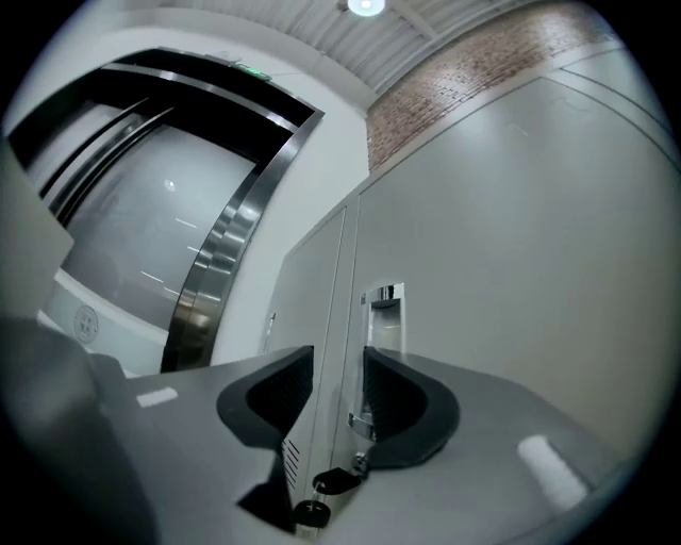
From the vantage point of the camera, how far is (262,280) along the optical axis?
0.434 metres

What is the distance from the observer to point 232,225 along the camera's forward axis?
40.9 centimetres

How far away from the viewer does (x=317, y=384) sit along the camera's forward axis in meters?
0.134

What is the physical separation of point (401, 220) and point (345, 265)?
7.5 cm

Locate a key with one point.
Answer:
(320, 484)

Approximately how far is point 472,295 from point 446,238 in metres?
0.039

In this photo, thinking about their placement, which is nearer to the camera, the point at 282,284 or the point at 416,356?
the point at 416,356

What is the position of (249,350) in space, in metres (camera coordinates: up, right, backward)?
(-0.206, -0.232, -0.353)

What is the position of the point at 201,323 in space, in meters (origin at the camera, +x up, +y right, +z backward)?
(-0.124, -0.324, -0.296)

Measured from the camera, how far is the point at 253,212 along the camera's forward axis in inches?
18.13

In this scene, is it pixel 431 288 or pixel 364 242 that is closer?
pixel 431 288

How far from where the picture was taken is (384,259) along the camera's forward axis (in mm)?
128

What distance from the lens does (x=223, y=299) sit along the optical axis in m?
0.345

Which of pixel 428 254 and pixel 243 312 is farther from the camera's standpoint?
pixel 243 312

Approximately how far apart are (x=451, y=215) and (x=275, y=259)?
475 millimetres

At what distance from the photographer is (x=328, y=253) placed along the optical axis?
8.62 inches

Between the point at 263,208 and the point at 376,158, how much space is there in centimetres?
114.5

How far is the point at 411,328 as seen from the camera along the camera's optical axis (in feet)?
0.289
